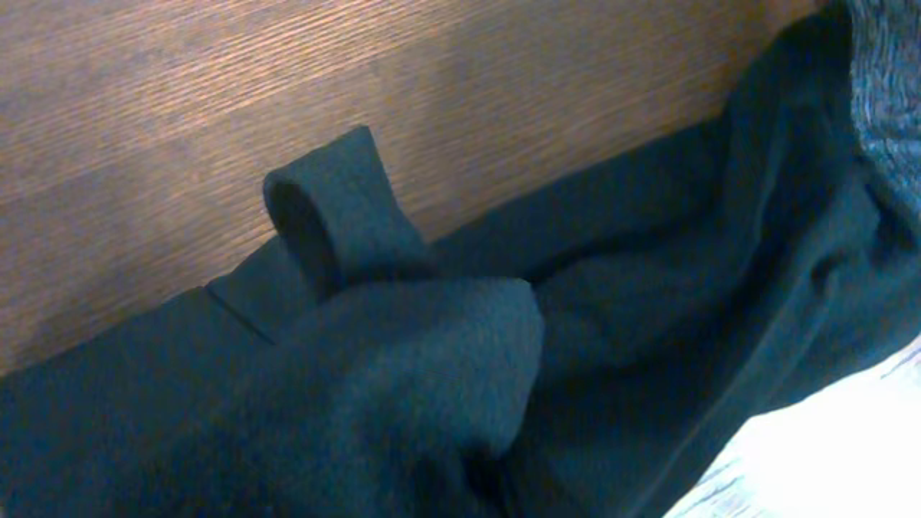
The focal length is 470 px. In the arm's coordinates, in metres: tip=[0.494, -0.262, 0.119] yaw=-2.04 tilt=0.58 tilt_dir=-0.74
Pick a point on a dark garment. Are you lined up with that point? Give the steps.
Dark garment: pixel (730, 235)
Going straight down, the gripper lands at: (414, 358)
Offset right in the picture ≈ 0.147 m
Offset up in the picture ≈ 0.059 m
Picture right, in the arm's axes = (cos(yaw), sin(yaw)) = (cos(-2.04), sin(-2.04)) = (-0.452, -0.892)
Picture up, in the arm's axes = (-sin(yaw), cos(yaw)) = (0.892, -0.452)
Move = offset right * picture right + offset up * picture up = 0.147 * (-0.452, -0.892) + 0.059 * (0.892, -0.452) = (-0.014, -0.158) m
Target = tip + move = (0.494, -0.262) + (-0.014, -0.158) = (0.480, -0.420) m
Length of the move = sqrt((-0.014)^2 + (-0.158)^2) = 0.159 m
Lined up (within 0.02 m)? 0.159 >= 0.02, so no
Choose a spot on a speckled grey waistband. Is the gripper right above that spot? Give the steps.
Speckled grey waistband: pixel (900, 84)
Going straight down, the gripper lands at: (414, 358)
Offset right in the picture ≈ 0.222 m
Offset up in the picture ≈ 0.130 m
Picture right, in the arm's axes = (cos(yaw), sin(yaw)) = (cos(-2.04), sin(-2.04)) = (-0.452, -0.892)
Picture up, in the arm's axes = (-sin(yaw), cos(yaw)) = (0.892, -0.452)
Move = offset right * picture right + offset up * picture up = 0.222 * (-0.452, -0.892) + 0.130 * (0.892, -0.452) = (0.016, -0.257) m
Target = tip + move = (0.494, -0.262) + (0.016, -0.257) = (0.510, -0.519) m
Length of the move = sqrt(0.016^2 + (-0.257)^2) = 0.257 m
Lined up (within 0.02 m)? 0.257 >= 0.02, so no
